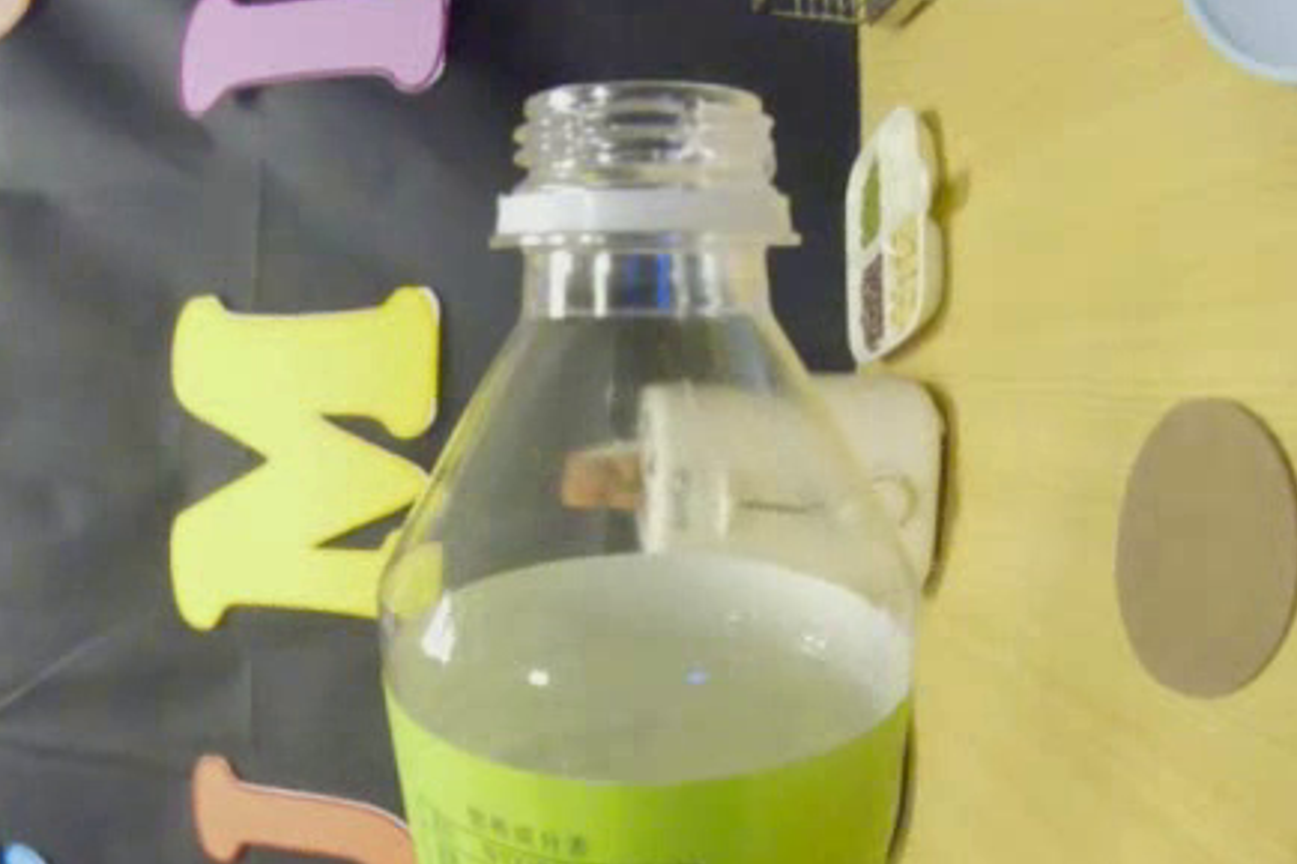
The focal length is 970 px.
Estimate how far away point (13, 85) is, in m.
0.71
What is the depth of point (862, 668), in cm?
9.1
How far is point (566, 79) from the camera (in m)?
0.73
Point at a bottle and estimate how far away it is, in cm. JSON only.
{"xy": [652, 587], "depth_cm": 8.7}
